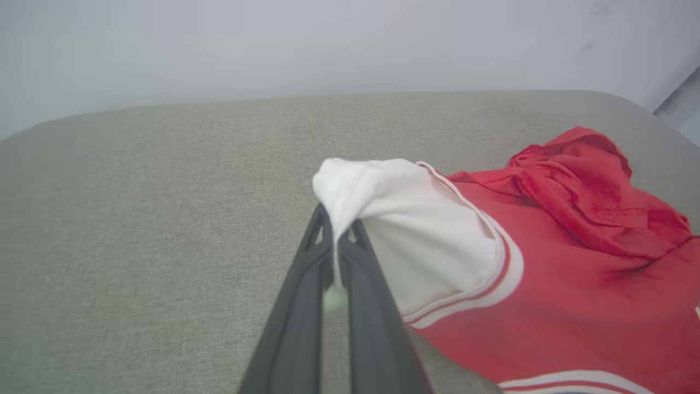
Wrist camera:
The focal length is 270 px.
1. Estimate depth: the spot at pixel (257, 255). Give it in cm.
22.8 centimetres.
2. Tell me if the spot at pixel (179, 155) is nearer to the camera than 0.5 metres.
Yep.
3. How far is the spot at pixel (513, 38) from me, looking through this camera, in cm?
58.8 centimetres.
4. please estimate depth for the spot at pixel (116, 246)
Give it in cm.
22.8 centimetres.
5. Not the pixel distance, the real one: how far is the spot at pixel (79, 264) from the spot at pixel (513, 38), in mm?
813 millimetres.
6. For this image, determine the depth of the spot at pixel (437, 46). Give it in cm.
57.2 centimetres.
